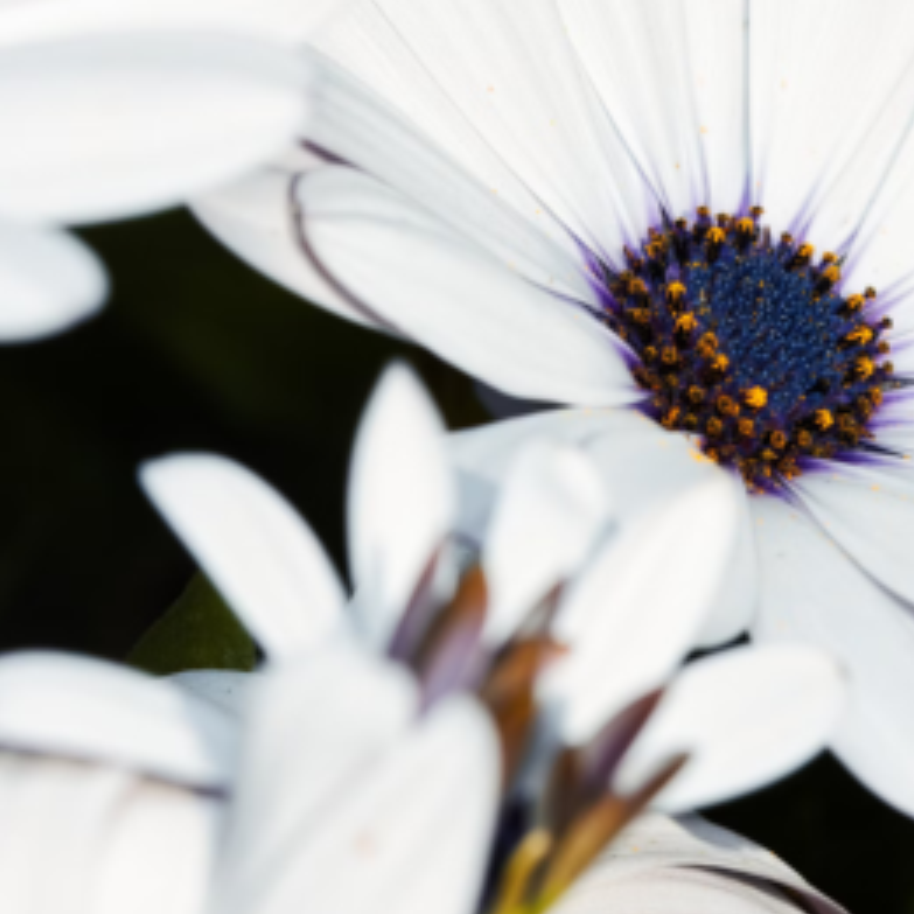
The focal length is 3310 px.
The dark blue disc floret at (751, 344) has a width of 1.5 centimeters.
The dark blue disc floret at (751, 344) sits 15.9 centimeters from the camera.
